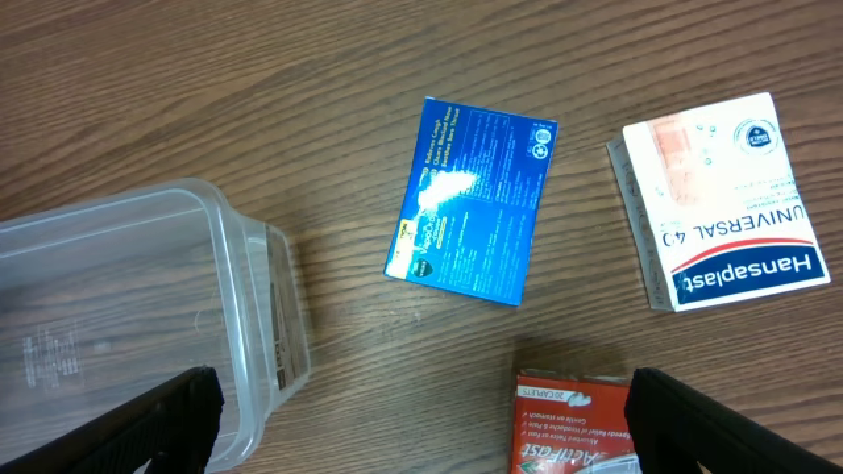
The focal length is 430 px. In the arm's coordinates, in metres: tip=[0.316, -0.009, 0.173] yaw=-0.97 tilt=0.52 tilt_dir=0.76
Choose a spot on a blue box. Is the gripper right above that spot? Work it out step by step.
Blue box: at (484, 149)
Spot straight below the gripper: (444, 313)
Offset right in the picture ~ 0.025 m
Offset up in the picture ~ 0.100 m
Picture right, in the arm's axes = (cos(yaw), sin(yaw)) = (cos(-0.97), sin(-0.97)) = (0.565, -0.825)
Picture up, in the arm's axes = (-sin(yaw), cos(yaw)) = (0.825, 0.565)
Move = offset right * picture right + offset up * picture up = 0.025 * (0.565, -0.825) + 0.100 * (0.825, 0.565) = (0.097, 0.036) m
Goal = tip + move = (0.316, -0.009) + (0.097, 0.036) = (0.413, 0.027) m
Length of the move = sqrt(0.097**2 + 0.036**2) = 0.103 m
Lined up (within 0.02 m)? 0.103 >= 0.02, so no
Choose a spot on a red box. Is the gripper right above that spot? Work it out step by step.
Red box: at (572, 439)
Spot straight below the gripper: (444, 313)
Offset right in the picture ~ 0.071 m
Offset up in the picture ~ -0.063 m
Picture right, in the arm's axes = (cos(yaw), sin(yaw)) = (cos(-0.97), sin(-0.97)) = (0.565, -0.825)
Picture up, in the arm's axes = (-sin(yaw), cos(yaw)) = (0.825, 0.565)
Move = offset right * picture right + offset up * picture up = 0.071 * (0.565, -0.825) + (-0.063) * (0.825, 0.565) = (-0.012, -0.094) m
Goal = tip + move = (0.316, -0.009) + (-0.012, -0.094) = (0.304, -0.103) m
Length of the move = sqrt((-0.012)**2 + (-0.094)**2) = 0.095 m
Lined up (within 0.02 m)? 0.095 >= 0.02, so no
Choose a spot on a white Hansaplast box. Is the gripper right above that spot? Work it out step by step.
White Hansaplast box: at (727, 244)
Spot straight below the gripper: (444, 313)
Offset right in the picture ~ 0.153 m
Offset up in the picture ~ 0.042 m
Picture right, in the arm's axes = (cos(yaw), sin(yaw)) = (cos(-0.97), sin(-0.97)) = (0.565, -0.825)
Picture up, in the arm's axes = (-sin(yaw), cos(yaw)) = (0.825, 0.565)
Move = offset right * picture right + offset up * picture up = 0.153 * (0.565, -0.825) + 0.042 * (0.825, 0.565) = (0.121, -0.102) m
Goal = tip + move = (0.316, -0.009) + (0.121, -0.102) = (0.437, -0.111) m
Length of the move = sqrt(0.121**2 + (-0.102)**2) = 0.158 m
Lined up (within 0.02 m)? 0.158 >= 0.02, so no
